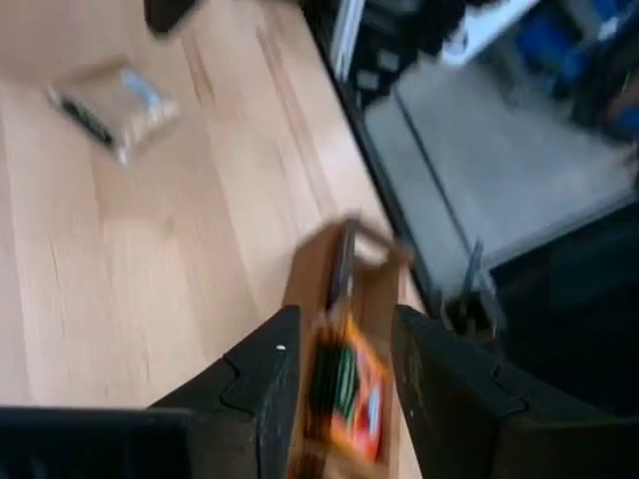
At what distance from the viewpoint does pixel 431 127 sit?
2.591 m

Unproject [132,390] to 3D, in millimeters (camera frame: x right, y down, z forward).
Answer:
(-104, 84, 232)

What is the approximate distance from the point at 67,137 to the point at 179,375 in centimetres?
17.1

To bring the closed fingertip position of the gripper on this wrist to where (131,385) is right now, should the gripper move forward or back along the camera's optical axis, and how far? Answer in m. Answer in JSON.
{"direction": "forward", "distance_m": 0.123}

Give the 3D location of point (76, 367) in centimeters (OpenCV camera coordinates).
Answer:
(-12.8, 6.8, 22.0)

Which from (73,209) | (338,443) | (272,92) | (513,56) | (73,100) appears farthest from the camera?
(513,56)

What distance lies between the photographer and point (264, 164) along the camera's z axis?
0.380 m

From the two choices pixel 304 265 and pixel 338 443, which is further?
pixel 304 265

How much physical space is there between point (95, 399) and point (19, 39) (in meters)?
0.248

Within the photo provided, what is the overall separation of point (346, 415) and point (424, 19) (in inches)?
25.87

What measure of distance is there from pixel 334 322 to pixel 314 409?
53 millimetres

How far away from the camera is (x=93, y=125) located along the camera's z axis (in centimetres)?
28.9

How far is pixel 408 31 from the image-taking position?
686 mm

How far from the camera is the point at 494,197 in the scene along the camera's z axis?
2682mm

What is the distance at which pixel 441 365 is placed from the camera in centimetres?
7.6

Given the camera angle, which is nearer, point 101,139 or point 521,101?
point 101,139

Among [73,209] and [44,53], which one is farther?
[44,53]

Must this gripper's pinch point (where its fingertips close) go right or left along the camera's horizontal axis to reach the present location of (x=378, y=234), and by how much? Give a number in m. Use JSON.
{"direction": "right", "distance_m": 0.039}

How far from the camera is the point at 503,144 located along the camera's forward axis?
10.475ft

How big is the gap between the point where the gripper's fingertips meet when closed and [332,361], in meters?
0.141

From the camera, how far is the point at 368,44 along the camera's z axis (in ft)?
2.115

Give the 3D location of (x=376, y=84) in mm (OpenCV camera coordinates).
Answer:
(93, -257, 721)

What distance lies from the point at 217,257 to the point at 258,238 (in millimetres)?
42

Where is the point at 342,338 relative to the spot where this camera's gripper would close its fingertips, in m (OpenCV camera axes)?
(0.008, 0.038, 0.143)

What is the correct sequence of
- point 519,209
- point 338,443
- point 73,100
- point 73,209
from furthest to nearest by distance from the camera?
1. point 519,209
2. point 73,100
3. point 73,209
4. point 338,443

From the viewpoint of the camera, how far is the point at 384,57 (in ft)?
2.226

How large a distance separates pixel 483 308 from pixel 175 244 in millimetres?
272
